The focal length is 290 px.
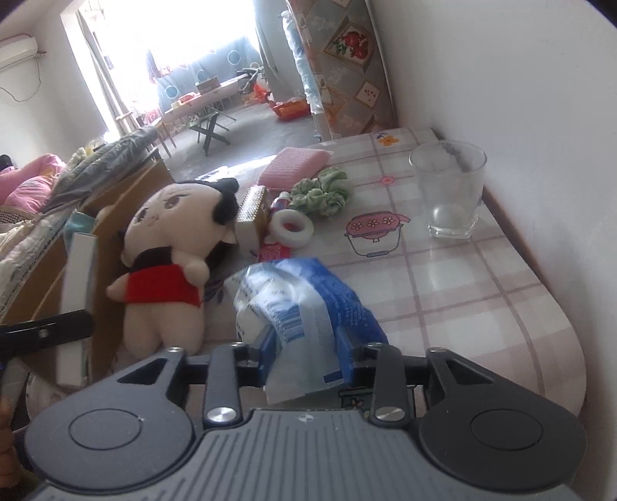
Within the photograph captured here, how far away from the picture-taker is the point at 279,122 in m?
2.123

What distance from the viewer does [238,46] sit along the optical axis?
9.188 ft

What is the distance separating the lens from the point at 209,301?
0.287 metres

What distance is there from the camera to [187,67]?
291.9 cm

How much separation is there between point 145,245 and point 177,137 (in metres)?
3.413

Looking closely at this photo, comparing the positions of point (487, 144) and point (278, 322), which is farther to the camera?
point (487, 144)

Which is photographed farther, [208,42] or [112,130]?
[208,42]

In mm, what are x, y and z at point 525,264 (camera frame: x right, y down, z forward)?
(184, 1, 193)

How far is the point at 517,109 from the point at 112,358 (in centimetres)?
49.6

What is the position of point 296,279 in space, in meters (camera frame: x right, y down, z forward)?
(-0.005, 0.008, 0.136)

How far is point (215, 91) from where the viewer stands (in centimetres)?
208.9

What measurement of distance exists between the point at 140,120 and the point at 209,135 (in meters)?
1.598

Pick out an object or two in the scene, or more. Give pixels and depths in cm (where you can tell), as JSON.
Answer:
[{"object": "pink sponge", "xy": [295, 164], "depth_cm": 39.4}, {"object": "empty glass", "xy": [451, 193]}, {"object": "blue-and-white plastic pack", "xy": [297, 308], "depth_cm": 12.2}, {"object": "checked tablecloth", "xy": [482, 293], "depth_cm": 18.8}, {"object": "green scrunchie", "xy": [322, 195], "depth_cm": 31.7}, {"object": "small gold-topped box", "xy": [253, 216], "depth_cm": 29.2}]

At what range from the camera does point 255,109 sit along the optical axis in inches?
108.86

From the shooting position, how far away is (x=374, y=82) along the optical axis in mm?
616

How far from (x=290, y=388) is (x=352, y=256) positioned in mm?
178

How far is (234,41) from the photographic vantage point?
275.4 cm

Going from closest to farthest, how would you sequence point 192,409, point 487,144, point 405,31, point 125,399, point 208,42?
1. point 125,399
2. point 192,409
3. point 487,144
4. point 405,31
5. point 208,42
